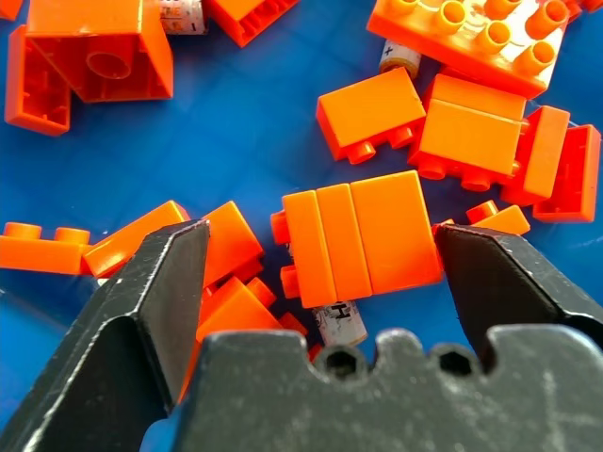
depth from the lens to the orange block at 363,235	10.1 cm
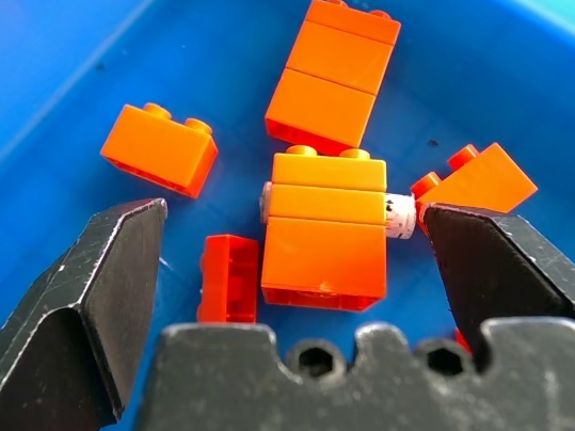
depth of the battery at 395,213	12.7 cm
